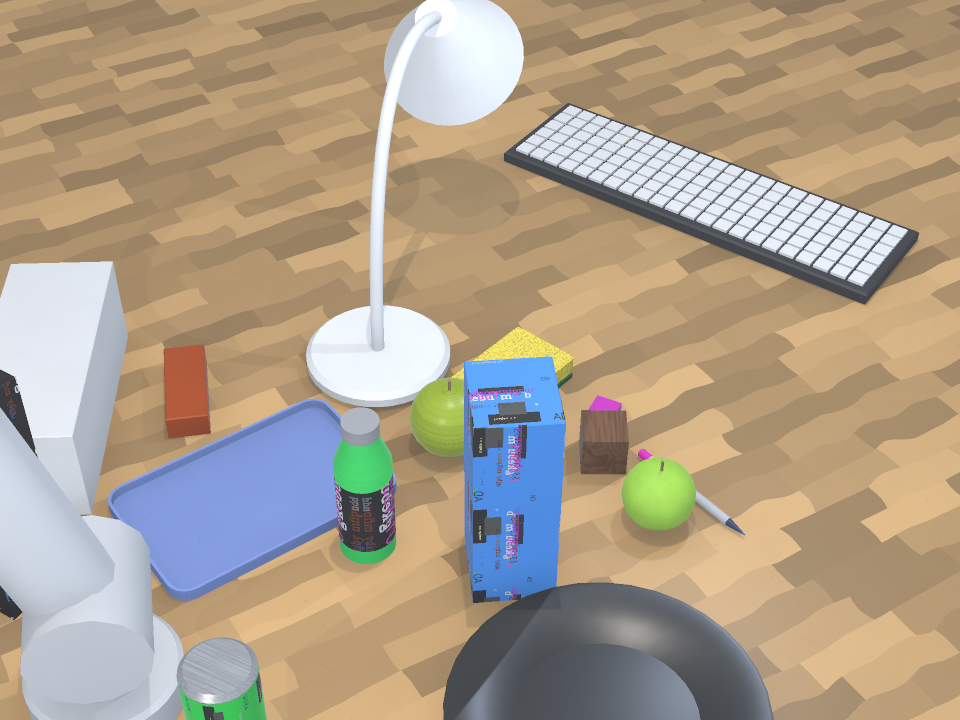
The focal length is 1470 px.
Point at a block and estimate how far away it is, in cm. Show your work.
Position in the image: (603, 442)
Edge pixels: (604, 410), (604, 473)
Size in the image = 473 - 410 = 63 px
Actual size: about 5.5 cm
Distance from the camera = focal length * actual size / size in the image = 1470 * 5.5 / 63 = 128.3 cm
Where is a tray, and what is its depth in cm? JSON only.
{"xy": [236, 500], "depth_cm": 125.0}
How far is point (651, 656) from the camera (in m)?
1.128
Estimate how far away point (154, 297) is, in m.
1.460
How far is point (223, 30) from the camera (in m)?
1.863
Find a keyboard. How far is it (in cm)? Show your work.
Position in the image: (716, 201)
Edge pixels: (529, 134), (893, 268)
Size in the image = sqrt((893 - 529)^2 + (268 - 134)^2) = 388 px
Actual size: about 43.0 cm
Distance from the camera = focal length * actual size / size in the image = 1470 * 43.0 / 388 = 162.9 cm
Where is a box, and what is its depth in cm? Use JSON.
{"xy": [65, 364], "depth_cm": 124.4}
